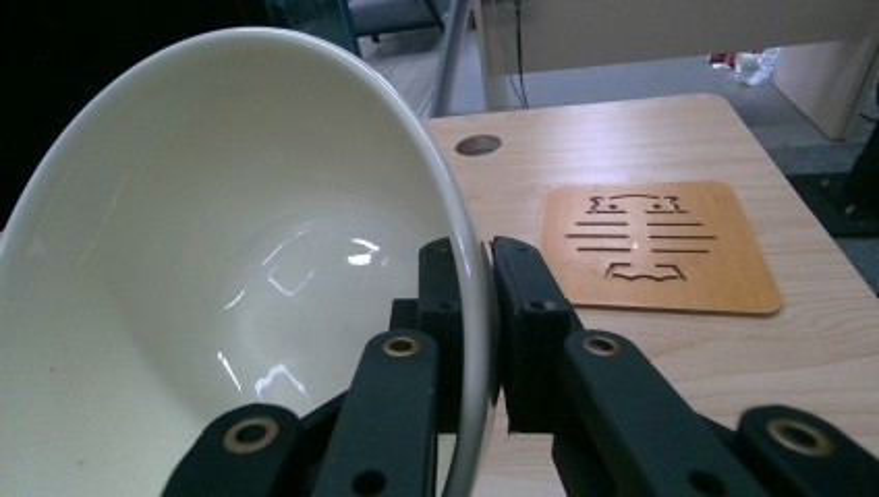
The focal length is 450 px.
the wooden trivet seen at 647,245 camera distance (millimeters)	305
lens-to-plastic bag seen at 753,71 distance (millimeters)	2025
